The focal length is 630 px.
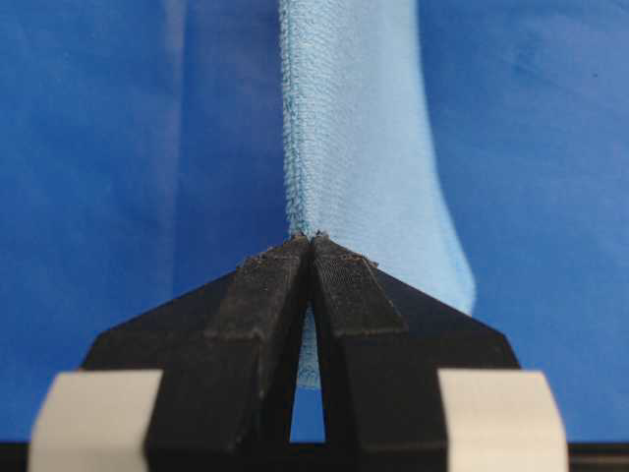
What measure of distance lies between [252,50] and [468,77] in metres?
0.112

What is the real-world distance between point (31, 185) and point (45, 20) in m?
0.098

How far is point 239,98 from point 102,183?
0.286 ft

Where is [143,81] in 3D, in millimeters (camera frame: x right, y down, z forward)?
(-87, -83, 342)

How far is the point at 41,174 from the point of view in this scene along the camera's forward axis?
34.6 centimetres

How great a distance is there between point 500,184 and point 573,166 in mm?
34

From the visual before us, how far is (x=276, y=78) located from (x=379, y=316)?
255 mm

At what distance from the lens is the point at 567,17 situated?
0.995ft

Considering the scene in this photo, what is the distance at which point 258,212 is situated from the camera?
31.9 cm

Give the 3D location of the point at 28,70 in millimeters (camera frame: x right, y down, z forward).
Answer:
(-158, -93, 357)

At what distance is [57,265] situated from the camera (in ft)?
1.101

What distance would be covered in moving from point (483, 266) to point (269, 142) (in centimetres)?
12.3

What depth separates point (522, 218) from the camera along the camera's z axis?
294 mm

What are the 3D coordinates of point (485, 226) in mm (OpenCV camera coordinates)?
(86, -3, 297)

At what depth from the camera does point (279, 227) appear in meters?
0.316

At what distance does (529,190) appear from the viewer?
295 mm

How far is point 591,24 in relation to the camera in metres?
0.300

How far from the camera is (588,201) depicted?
29.0cm
